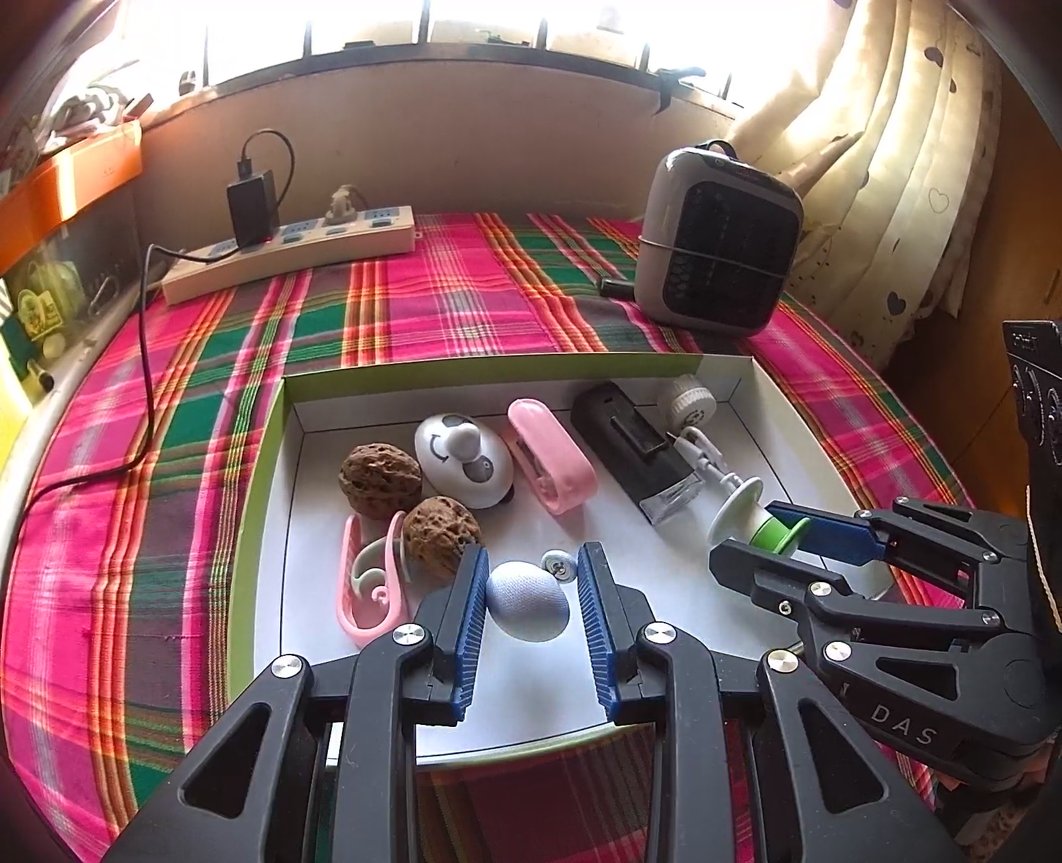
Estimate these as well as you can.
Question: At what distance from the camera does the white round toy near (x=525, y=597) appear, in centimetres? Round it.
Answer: The camera is 10 cm from the white round toy near (x=525, y=597).

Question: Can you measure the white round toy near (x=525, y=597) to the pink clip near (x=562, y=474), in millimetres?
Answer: It's about 58 mm.

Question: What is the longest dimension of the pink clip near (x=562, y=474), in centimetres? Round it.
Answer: Roughly 5 cm.

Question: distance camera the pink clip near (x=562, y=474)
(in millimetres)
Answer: 151 mm, roughly.

